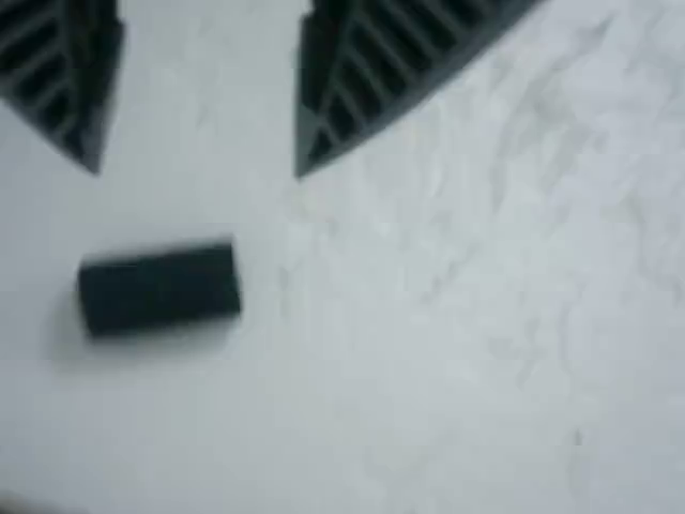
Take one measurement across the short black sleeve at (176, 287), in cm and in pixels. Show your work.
True span: about 7.6 cm
Edge pixels: (82, 301), (237, 279)
Apparent span = sqrt((237 - 82)^2 + (301 - 279)^2) = 157 px
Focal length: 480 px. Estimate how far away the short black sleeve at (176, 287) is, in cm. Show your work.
Distance from the camera = focal length * true span / apparent span = 480 * 7.6 / 157 = 23.2 cm
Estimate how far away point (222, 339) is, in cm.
24.4
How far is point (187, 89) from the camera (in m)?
0.24
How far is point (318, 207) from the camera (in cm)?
23.0
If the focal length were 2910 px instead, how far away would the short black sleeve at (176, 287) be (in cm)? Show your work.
Distance from the camera = focal length * true span / apparent span = 2910 * 7.6 / 157 = 140.9 cm
